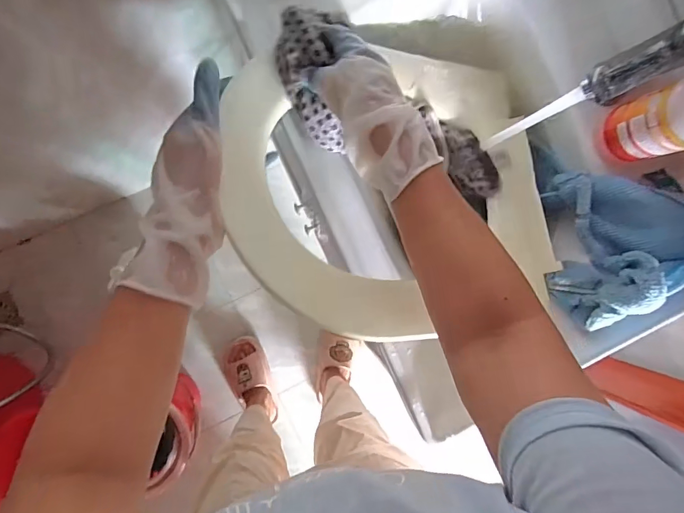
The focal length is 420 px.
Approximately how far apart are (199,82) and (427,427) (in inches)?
16.50

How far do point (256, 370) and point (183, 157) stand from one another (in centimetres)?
87.5

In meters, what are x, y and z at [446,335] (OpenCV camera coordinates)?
(0.082, 0.062, 0.327)

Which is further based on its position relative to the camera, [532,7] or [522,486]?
[532,7]

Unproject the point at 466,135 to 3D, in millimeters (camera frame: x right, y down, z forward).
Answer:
(163, -159, 546)

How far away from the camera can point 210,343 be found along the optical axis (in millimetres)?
1216

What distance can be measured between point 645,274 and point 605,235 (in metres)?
0.07

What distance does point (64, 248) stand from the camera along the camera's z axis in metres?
1.16

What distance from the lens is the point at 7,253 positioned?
1.08 metres

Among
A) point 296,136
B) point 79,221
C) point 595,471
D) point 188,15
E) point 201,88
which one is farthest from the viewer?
point 79,221

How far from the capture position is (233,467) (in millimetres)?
721

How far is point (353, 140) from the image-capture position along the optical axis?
38.1 centimetres

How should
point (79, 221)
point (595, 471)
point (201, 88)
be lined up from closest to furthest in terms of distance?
point (595, 471)
point (201, 88)
point (79, 221)

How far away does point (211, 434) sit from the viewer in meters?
1.10

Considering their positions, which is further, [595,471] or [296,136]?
[296,136]

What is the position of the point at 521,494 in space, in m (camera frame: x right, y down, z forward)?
(0.098, 0.130, 0.227)

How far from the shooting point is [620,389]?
67.1 cm

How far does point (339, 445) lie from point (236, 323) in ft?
1.85

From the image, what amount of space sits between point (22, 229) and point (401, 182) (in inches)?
44.46

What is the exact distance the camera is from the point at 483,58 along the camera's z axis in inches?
22.08

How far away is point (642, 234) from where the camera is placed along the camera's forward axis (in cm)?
49.9

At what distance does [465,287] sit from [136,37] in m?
0.49

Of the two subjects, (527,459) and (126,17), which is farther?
(126,17)
